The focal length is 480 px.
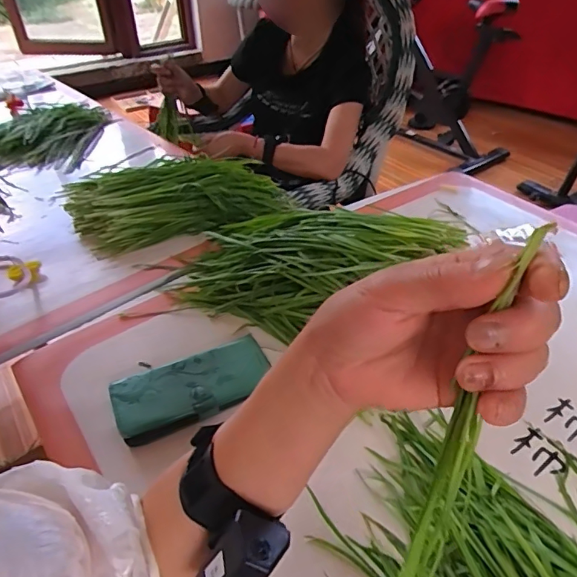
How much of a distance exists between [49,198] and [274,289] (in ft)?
1.613

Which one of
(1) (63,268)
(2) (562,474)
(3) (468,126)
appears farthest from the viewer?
(3) (468,126)

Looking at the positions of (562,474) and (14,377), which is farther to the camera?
(14,377)

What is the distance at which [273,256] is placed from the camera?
571 millimetres

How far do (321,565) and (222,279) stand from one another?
33.8cm

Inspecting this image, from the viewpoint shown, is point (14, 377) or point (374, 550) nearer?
point (374, 550)

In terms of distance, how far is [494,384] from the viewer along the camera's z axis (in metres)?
0.185

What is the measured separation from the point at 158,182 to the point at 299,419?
1.896 ft

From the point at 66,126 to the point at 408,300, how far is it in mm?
1020

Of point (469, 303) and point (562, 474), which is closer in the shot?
point (469, 303)

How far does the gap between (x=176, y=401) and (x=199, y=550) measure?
0.631ft

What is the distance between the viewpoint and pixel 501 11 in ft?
6.703

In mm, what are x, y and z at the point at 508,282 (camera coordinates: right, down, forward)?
(84, -2, 183)

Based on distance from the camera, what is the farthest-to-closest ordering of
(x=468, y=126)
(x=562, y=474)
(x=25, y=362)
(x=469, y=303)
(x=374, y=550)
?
(x=468, y=126)
(x=25, y=362)
(x=562, y=474)
(x=374, y=550)
(x=469, y=303)

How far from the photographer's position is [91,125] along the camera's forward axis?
1040mm

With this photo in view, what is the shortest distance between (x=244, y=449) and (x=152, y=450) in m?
0.218

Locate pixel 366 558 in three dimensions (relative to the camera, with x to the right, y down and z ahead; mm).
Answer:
(62, 215, 380)

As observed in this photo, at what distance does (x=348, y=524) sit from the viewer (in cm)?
40.1

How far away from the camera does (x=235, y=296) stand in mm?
573

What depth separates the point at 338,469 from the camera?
436 mm

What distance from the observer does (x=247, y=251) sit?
23.81 inches

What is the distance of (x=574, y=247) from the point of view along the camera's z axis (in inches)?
27.09

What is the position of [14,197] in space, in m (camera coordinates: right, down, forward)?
(-0.469, -0.156, 0.818)
